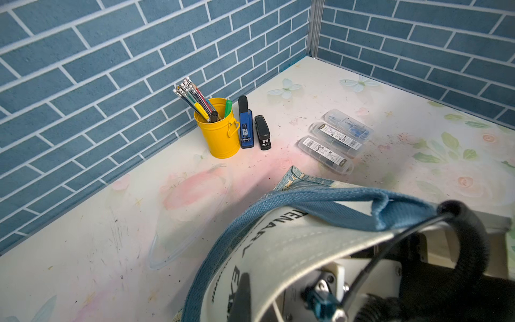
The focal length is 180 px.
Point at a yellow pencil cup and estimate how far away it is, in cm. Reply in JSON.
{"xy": [220, 132], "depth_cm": 43.8}
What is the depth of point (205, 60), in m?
0.515
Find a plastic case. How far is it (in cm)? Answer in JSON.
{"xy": [312, 145], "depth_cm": 46.9}
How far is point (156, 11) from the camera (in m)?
0.395
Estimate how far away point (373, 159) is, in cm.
44.1
